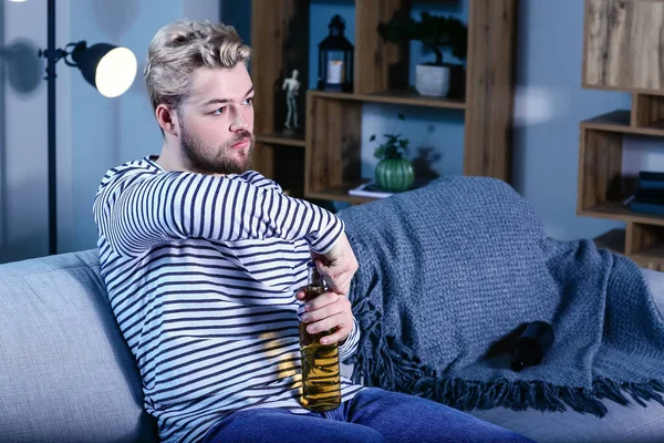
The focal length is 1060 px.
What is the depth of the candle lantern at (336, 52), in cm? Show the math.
Opposite edges: (336, 14), (335, 90)
Physical size ≈ 26.3 cm
Apparent size = sqrt((336 - 335)^2 + (90 - 14)^2) = 76 px
Distance from the camera = focal length * physical size / apparent size = 1060 * 26.3 / 76 = 366.8 cm
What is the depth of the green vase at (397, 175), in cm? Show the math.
Opposite edges: (374, 175), (414, 175)
Physical size ≈ 13.7 cm
Apparent size = 414 - 374 = 40 px
Distance from the camera = focal length * physical size / apparent size = 1060 * 13.7 / 40 = 363.1 cm
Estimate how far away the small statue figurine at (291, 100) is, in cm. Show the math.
Opposite edges: (294, 68), (292, 131)
Physical size ≈ 22.9 cm
Apparent size = sqrt((294 - 292)^2 + (131 - 68)^2) = 63 px
Distance from the camera = focal length * physical size / apparent size = 1060 * 22.9 / 63 = 385.3 cm
